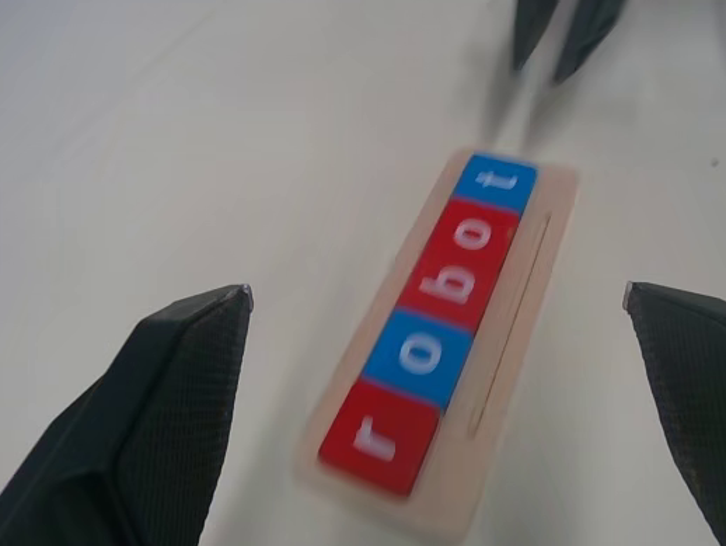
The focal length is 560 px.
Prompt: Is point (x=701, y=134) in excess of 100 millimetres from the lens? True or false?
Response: True

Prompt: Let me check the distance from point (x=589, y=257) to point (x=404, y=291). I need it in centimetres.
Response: About 8.0 centimetres.

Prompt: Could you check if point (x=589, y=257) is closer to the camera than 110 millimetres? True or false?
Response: False

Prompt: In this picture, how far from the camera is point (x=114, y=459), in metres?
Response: The depth is 0.061 metres.

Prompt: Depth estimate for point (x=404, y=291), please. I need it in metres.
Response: 0.212 metres from the camera.

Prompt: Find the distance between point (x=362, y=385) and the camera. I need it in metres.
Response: Approximately 0.190 metres.

